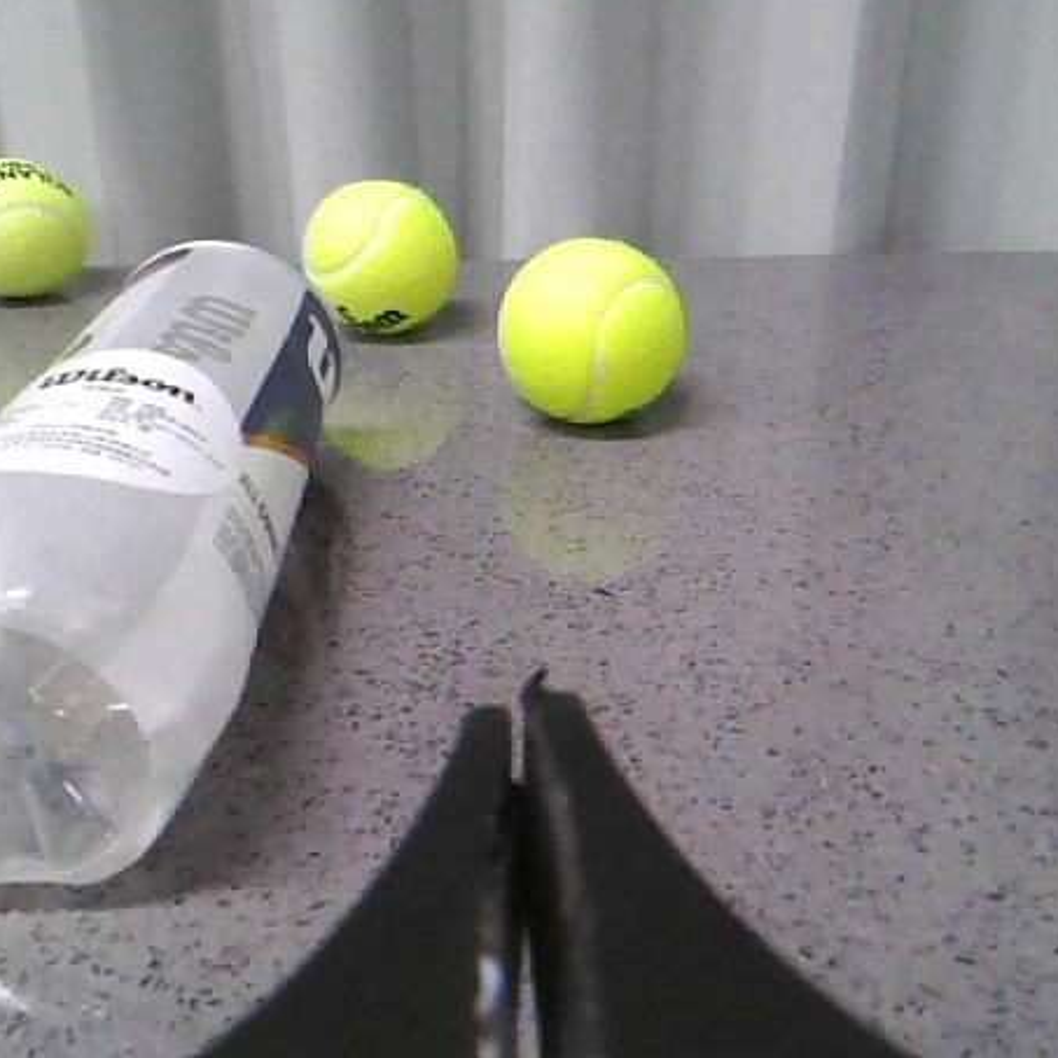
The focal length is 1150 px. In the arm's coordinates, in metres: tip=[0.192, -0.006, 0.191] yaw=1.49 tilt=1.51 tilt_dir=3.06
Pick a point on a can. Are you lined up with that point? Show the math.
Can: pixel (94, 554)
Spot straight below the gripper: below the image
Error right in the image ≈ -0.079 m
Error up in the image ≈ 0.091 m
Image right, in the arm's axes = (cos(yaw), sin(yaw)) = (cos(1.49), sin(1.49)) = (0.081, 0.997)
Image up, in the arm's axes = (-sin(yaw), cos(yaw)) = (-0.997, 0.081)
Move = error right * image right + error up * image up = -0.079 * (0.081, 0.997) + 0.091 * (-0.997, 0.081) = (-0.097, -0.071) m
Goal = tip + move = (0.192, -0.006) + (-0.097, -0.071) = (0.095, -0.077) m
Length of the move = sqrt((-0.097)^2 + (-0.071)^2) = 0.120 m
Lined up (within 0.02 m)? 0.120 >= 0.02, so no
